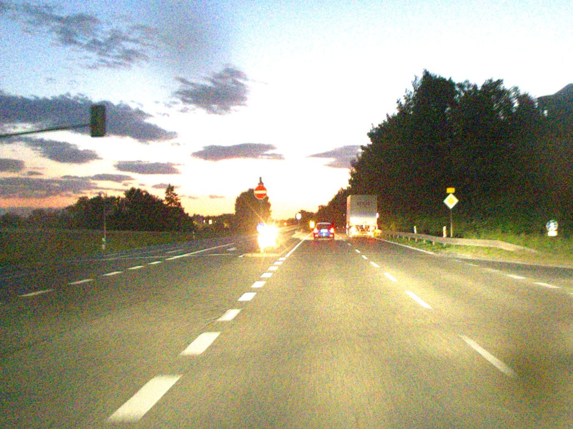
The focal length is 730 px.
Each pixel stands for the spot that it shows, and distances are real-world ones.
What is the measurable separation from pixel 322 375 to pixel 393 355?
5.23 feet

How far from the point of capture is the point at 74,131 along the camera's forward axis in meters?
31.3

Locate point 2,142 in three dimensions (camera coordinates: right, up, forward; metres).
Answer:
(-11.86, 2.88, 31.39)

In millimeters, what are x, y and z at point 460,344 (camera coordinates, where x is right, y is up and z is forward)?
(2348, -1679, 9657)

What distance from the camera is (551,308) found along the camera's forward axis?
13.8 m

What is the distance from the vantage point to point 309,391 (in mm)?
7042

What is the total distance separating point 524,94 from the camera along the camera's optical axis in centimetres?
3951

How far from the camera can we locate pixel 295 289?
18228mm

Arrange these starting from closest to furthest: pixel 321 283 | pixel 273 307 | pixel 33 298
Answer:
pixel 273 307 < pixel 33 298 < pixel 321 283

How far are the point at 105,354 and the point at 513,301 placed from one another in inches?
359

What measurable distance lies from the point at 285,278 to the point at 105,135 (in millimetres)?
13640

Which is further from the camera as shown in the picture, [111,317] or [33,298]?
[33,298]

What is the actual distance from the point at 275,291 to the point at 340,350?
8.19m

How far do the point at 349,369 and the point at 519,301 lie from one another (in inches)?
312

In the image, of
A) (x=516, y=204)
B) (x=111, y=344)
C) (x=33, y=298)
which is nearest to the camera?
(x=111, y=344)

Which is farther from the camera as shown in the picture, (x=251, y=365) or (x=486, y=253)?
(x=486, y=253)

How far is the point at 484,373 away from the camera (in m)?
7.91

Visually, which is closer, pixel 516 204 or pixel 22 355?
pixel 22 355

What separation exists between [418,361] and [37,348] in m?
4.90

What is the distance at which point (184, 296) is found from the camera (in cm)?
1658

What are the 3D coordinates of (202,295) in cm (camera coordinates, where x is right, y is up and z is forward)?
(-192, -177, 1690)

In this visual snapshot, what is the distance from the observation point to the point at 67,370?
26.9 feet

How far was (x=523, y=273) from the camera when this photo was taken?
77.5 feet
